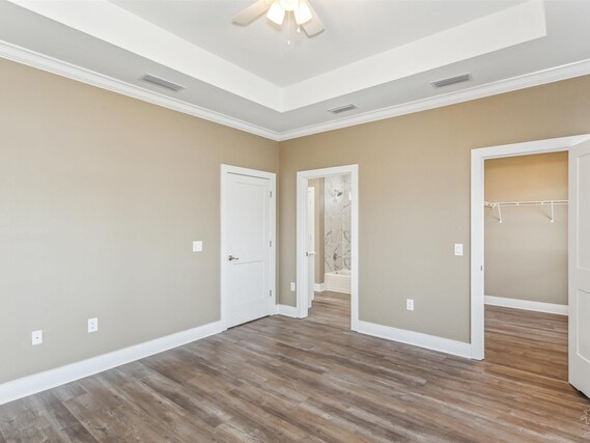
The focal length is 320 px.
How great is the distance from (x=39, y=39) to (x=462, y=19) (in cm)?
338

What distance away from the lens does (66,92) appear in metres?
3.02

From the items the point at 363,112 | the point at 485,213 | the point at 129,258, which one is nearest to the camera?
the point at 129,258

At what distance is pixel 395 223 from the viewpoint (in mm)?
3945

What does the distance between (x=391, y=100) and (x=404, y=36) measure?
0.81m

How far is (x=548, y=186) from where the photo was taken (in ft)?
16.2

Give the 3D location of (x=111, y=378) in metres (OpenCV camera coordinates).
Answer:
(-1.69, 1.45, 3.06)

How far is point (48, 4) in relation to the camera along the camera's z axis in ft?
7.49

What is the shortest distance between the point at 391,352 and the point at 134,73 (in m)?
3.88

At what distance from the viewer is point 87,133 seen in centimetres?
314

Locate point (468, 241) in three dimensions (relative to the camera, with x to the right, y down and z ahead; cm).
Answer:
(186, 21, 340)

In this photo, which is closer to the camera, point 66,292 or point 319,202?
point 66,292

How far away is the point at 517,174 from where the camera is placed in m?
5.20

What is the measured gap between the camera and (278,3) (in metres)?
2.25

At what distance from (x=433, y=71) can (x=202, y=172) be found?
111 inches

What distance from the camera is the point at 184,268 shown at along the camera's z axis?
390cm

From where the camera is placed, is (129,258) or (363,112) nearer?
(129,258)

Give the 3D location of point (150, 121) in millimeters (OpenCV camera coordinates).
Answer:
(-1576, -1092, 3610)

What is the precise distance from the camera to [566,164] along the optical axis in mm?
4850

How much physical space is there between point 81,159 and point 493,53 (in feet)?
12.3

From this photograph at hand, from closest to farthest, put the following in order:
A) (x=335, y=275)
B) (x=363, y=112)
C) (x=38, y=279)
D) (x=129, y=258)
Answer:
1. (x=38, y=279)
2. (x=129, y=258)
3. (x=363, y=112)
4. (x=335, y=275)

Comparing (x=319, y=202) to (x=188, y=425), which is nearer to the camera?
(x=188, y=425)

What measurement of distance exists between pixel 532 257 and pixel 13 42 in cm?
682
